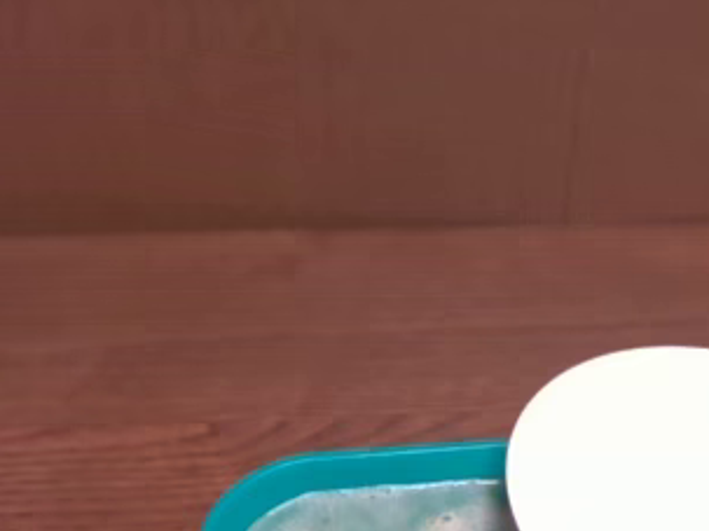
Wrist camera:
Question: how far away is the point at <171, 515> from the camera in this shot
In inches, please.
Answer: 13.6

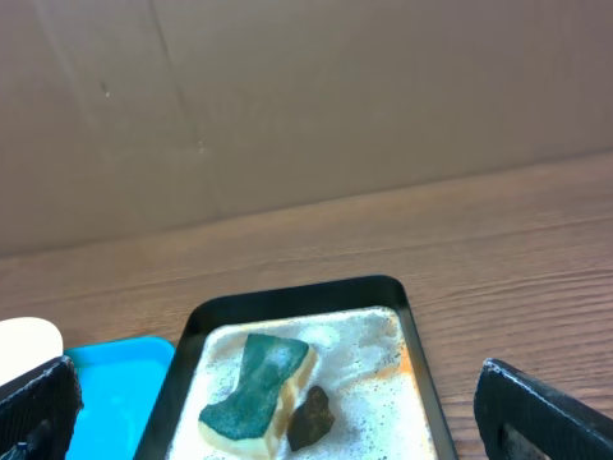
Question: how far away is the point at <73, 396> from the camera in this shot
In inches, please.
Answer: 3.6

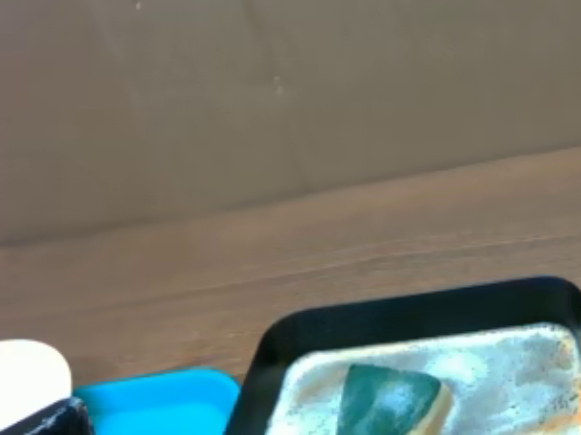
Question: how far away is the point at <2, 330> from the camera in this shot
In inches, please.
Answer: 23.4

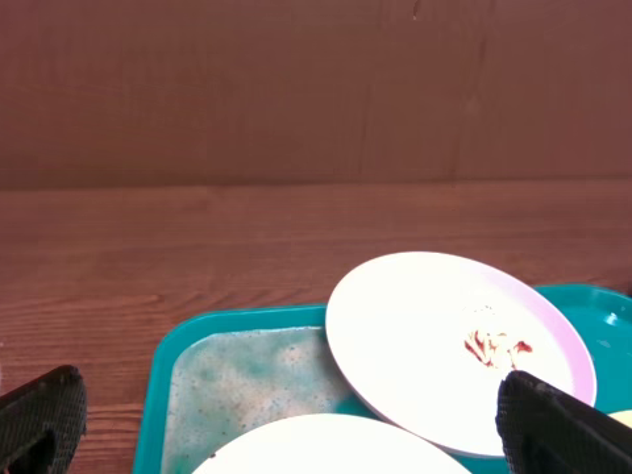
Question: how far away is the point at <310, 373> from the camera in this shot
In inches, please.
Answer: 12.2

